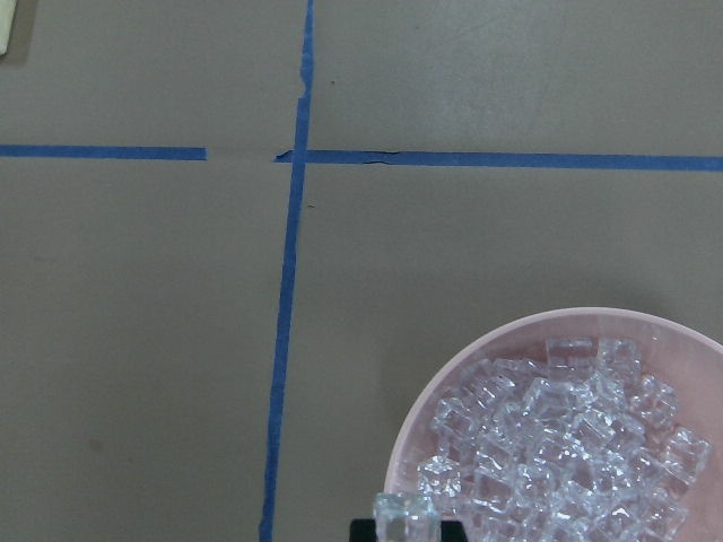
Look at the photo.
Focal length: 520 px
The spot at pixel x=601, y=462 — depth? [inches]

11.2 inches

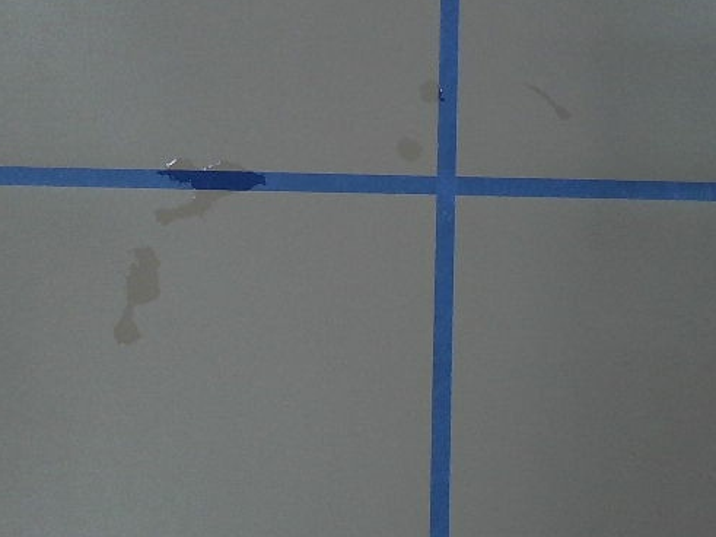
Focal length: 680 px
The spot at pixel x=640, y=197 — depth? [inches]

13.9 inches

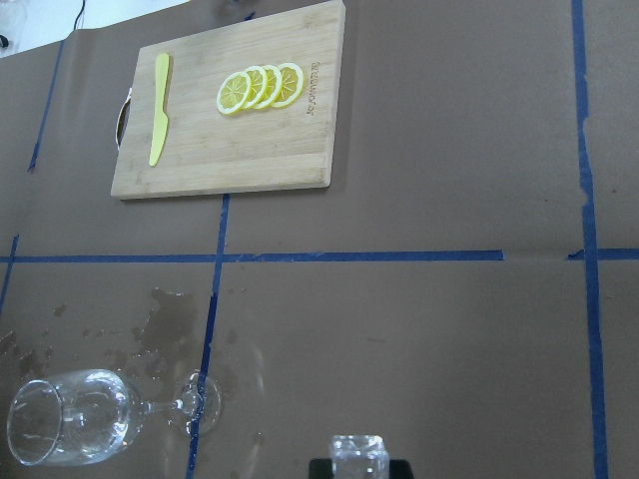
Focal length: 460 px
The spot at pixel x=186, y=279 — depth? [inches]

22.7 inches

